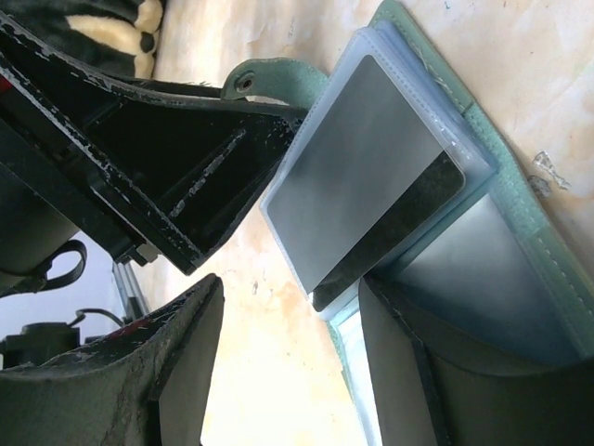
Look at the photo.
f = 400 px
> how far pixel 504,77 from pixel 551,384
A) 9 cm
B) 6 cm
A) 9 cm
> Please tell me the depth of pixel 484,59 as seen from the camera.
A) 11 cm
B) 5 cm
A) 11 cm
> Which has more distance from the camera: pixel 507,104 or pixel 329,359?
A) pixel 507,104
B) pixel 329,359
B) pixel 329,359
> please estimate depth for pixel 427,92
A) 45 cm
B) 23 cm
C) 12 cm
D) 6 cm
C) 12 cm
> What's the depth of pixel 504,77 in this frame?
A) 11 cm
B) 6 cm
A) 11 cm
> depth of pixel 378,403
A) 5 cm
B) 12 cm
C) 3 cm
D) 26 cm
B) 12 cm
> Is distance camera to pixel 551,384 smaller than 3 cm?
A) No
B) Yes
A) No
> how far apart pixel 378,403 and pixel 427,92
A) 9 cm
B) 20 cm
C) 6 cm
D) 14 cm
A) 9 cm
